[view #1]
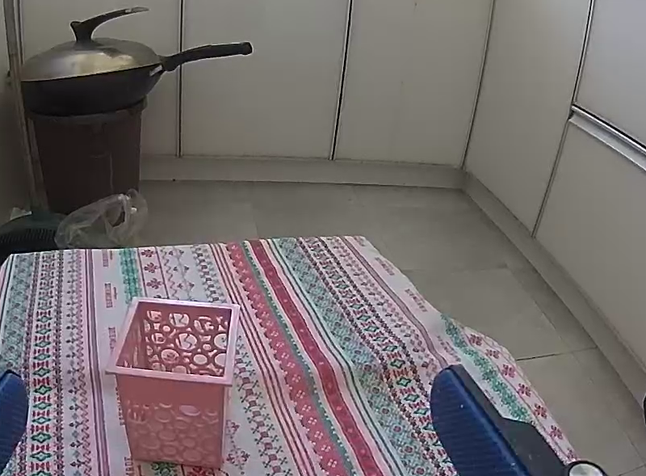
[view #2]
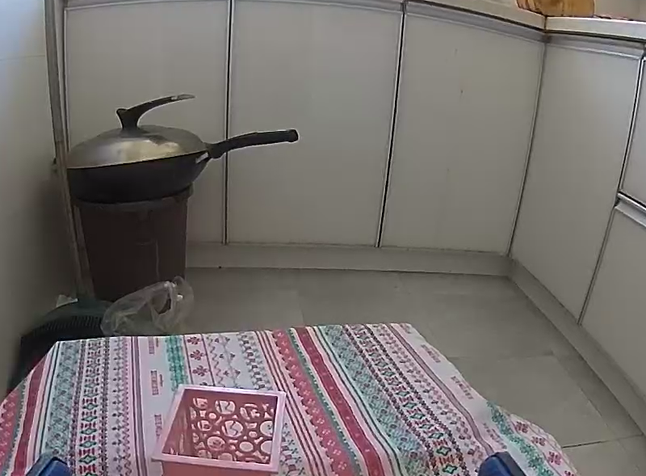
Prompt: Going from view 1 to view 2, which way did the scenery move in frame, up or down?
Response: Down

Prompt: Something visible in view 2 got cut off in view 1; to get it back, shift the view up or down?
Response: Up

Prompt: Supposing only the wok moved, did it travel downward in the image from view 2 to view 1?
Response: No

